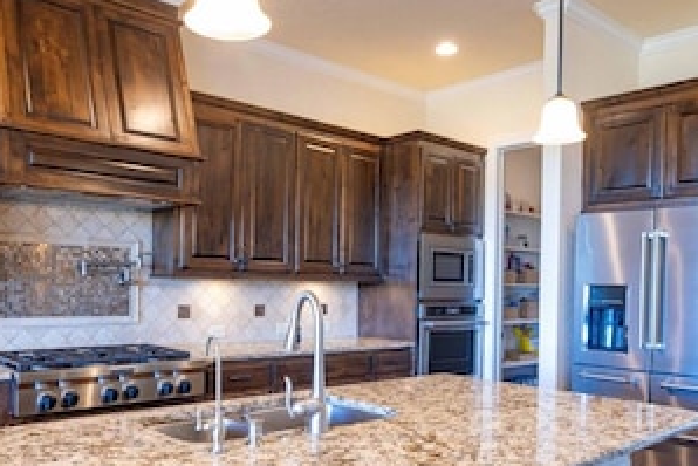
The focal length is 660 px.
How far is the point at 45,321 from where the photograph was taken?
11.6ft

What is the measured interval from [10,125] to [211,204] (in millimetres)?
1229

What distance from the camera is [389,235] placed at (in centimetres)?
480

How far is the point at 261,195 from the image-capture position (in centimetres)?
419

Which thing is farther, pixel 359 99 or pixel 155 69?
pixel 359 99

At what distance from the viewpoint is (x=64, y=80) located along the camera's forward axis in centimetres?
322

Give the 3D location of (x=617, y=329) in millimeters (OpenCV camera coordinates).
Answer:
(1496, 546, 3627)

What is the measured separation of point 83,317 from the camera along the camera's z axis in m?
3.66

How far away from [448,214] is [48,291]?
2.69m

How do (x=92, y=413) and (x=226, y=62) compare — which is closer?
(x=92, y=413)

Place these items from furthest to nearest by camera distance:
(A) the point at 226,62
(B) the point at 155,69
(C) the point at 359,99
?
(C) the point at 359,99 > (A) the point at 226,62 > (B) the point at 155,69

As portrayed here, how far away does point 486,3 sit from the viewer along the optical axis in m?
3.98

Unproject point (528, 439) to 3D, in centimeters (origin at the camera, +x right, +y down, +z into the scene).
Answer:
(46, 53, 164)

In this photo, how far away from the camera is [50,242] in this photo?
3.57 metres

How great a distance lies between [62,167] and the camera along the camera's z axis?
313 centimetres

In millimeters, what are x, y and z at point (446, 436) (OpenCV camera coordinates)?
(251, 529, 1658)

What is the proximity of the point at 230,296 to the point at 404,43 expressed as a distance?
6.78 feet

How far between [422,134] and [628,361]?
80.8 inches

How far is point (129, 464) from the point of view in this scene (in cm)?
137

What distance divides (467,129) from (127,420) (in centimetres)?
417

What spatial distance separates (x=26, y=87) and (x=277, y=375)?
1.96m

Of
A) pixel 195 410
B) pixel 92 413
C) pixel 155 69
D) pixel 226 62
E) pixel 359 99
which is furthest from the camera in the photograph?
pixel 359 99

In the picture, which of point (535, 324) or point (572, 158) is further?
point (535, 324)
